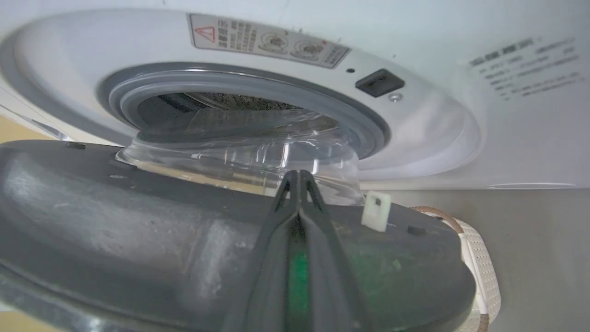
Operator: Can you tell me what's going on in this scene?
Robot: A gripper is reaching toward a white front-loading washing machine whose door is open. The door has a dark grey rim and a clear bulging window, and part of a white perforated item shows at the right.
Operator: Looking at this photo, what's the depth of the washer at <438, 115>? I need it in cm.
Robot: 17.6
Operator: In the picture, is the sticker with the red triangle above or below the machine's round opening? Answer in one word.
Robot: Above
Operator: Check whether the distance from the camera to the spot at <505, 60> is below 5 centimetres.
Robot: no
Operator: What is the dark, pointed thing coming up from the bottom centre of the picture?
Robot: It's the robot's or hand-held gripper, with its fingers close together.
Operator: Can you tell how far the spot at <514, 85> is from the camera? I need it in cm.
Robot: 9.8
